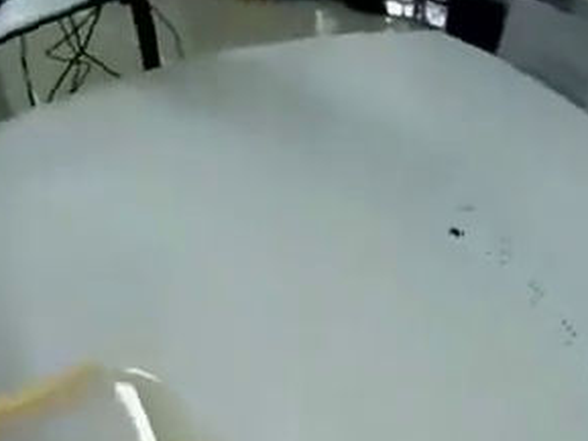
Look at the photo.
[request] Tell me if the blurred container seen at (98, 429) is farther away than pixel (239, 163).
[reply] No.
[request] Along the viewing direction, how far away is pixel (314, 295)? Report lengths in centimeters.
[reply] 29.1 cm.
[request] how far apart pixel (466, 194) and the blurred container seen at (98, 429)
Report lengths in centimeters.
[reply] 37.7 cm.
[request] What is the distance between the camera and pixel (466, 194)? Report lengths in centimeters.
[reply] 40.6 cm.
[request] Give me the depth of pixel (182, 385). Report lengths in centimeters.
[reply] 22.9 cm.
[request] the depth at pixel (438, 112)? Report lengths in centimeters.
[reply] 54.8 cm.
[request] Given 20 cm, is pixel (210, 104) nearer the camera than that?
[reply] No.
